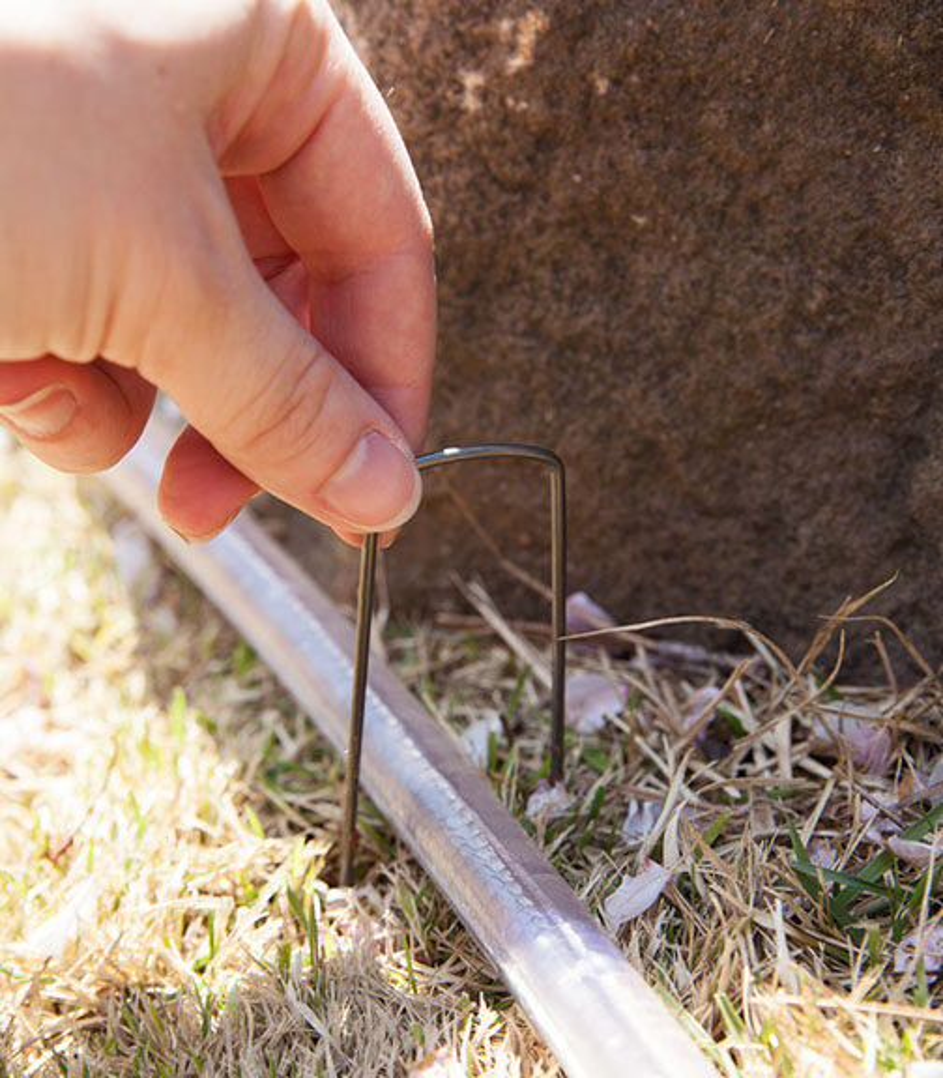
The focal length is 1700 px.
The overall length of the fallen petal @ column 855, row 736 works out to 17 millimeters.
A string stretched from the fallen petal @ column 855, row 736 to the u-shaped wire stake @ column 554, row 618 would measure 71 millimeters.
